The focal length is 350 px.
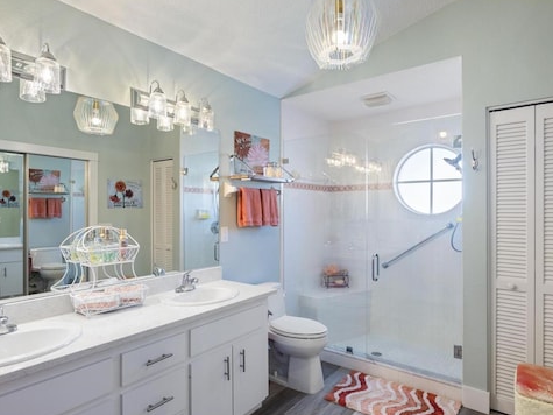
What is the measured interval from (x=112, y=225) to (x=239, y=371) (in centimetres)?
116

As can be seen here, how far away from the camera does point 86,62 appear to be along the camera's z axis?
2052 millimetres

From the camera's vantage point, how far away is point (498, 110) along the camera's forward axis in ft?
7.79

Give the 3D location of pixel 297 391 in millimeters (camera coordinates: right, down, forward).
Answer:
(160, 1393, 2642)

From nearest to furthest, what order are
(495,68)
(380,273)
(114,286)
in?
(114,286), (495,68), (380,273)

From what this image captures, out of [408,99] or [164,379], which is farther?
[408,99]

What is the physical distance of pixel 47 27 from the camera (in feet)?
6.15

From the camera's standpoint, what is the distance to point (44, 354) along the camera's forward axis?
1.28 meters

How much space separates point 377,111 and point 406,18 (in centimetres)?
119

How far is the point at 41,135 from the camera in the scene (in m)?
1.84

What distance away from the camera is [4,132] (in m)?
1.71

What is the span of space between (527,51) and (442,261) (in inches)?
70.9

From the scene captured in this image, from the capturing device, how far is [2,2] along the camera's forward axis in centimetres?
172

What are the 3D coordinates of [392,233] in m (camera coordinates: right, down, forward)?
(1.15, 0.26, 3.48)

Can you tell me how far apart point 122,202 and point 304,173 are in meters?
2.05

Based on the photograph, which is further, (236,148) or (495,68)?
(236,148)

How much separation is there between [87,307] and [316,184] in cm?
260

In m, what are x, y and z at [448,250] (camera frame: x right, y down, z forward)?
(1.59, 0.39, 3.26)

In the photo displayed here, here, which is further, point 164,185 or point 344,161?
point 344,161

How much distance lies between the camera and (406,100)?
3426mm

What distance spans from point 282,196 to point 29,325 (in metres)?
2.32

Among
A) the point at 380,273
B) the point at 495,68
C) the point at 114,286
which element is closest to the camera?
the point at 114,286

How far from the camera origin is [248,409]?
7.21ft
